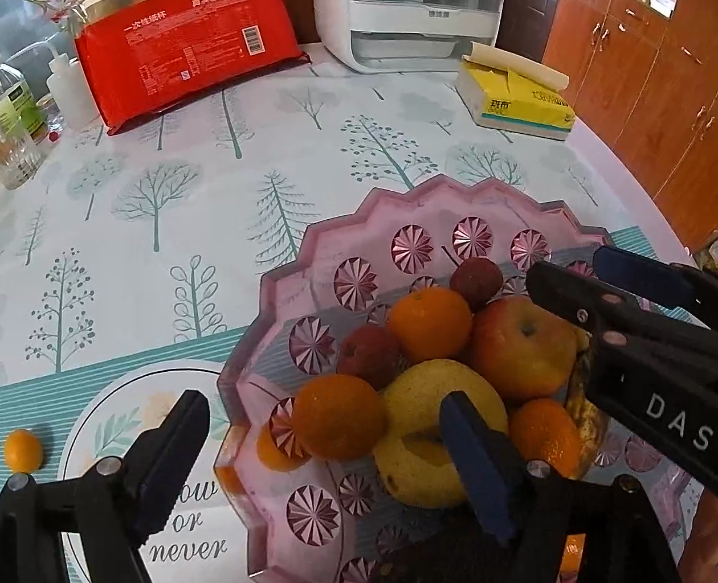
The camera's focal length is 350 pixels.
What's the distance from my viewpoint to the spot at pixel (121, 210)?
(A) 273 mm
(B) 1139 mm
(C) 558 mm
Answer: (A) 273 mm
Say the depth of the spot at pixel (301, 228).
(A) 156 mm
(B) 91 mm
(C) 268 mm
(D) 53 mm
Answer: (C) 268 mm
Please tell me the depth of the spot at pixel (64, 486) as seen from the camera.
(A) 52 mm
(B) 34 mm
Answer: (A) 52 mm
